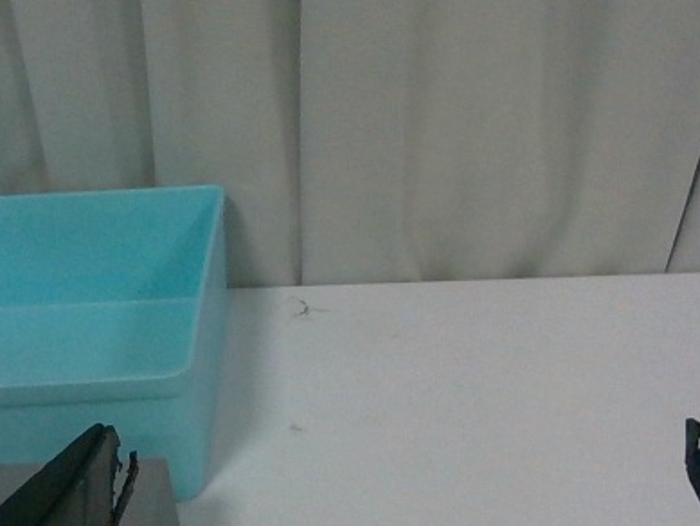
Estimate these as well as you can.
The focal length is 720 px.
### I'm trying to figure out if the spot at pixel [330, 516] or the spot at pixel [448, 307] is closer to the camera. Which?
The spot at pixel [330, 516]

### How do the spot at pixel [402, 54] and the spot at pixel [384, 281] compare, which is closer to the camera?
The spot at pixel [402, 54]

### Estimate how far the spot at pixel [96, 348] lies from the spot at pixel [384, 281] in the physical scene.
About 246 mm

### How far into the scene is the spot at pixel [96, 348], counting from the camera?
About 546 mm

